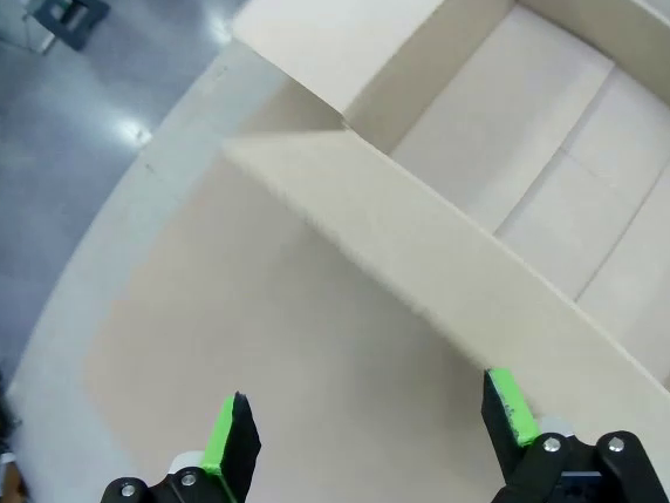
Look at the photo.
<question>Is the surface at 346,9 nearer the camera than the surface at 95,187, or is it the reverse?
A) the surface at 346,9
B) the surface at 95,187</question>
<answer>A</answer>
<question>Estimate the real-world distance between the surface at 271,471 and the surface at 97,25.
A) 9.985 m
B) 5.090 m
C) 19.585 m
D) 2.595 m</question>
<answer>D</answer>
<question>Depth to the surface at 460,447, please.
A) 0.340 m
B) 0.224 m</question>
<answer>A</answer>
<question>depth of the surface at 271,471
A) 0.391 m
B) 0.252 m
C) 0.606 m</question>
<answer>A</answer>
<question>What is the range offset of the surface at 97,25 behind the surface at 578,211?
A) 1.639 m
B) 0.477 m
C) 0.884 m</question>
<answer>A</answer>
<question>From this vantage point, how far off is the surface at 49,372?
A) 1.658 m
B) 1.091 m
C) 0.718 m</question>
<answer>A</answer>
